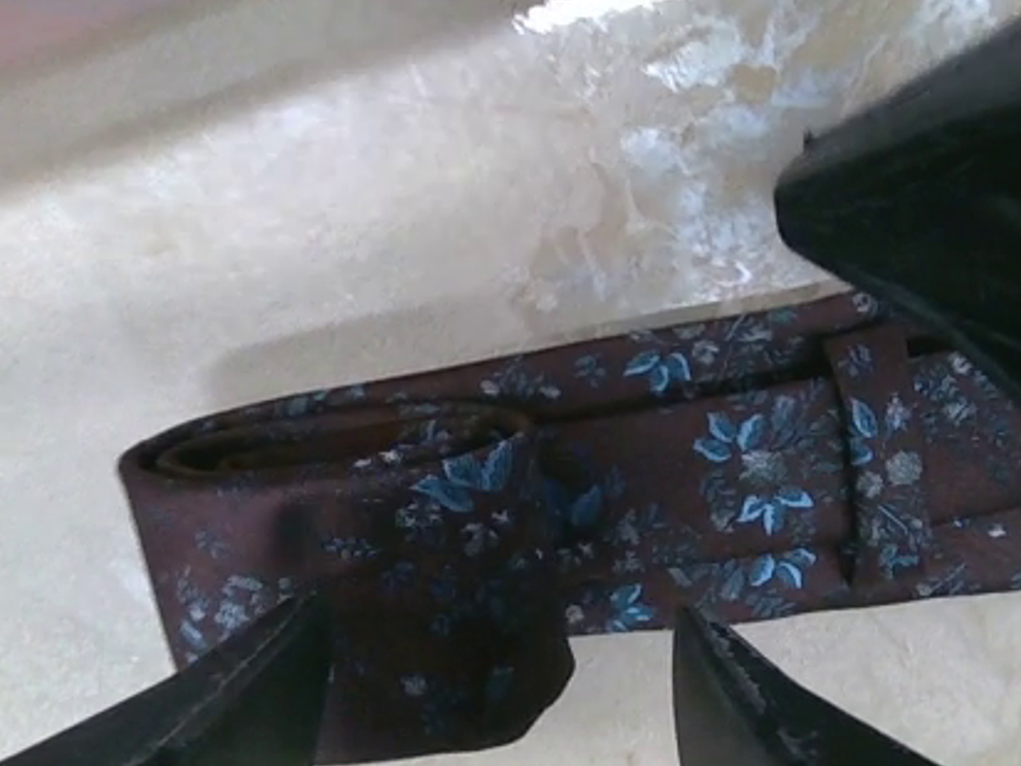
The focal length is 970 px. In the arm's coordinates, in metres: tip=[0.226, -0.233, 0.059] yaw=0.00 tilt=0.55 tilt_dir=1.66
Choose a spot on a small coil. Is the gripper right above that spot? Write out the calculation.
Small coil: at (391, 515)
Where the gripper would land: (497, 621)
Gap right in the picture ≈ -0.015 m
Gap up in the picture ≈ 0.018 m
Picture right, in the arm's axes = (cos(yaw), sin(yaw)) = (cos(0.00), sin(0.00)) = (1.000, 0.000)
Picture up, in the arm's axes = (-sin(yaw), cos(yaw)) = (0.000, 1.000)
Move = gap right · picture right + gap up · picture up = -0.015 · (1.000, 0.000) + 0.018 · (0.000, 1.000) = (-0.015, 0.018) m
Target = tip + move = (0.226, -0.233) + (-0.015, 0.018) = (0.211, -0.215) m
Length of the move = √((-0.015)² + 0.018²) = 0.023 m
Lined up (within 0.02 m)? 0.023 ≥ 0.02, so no
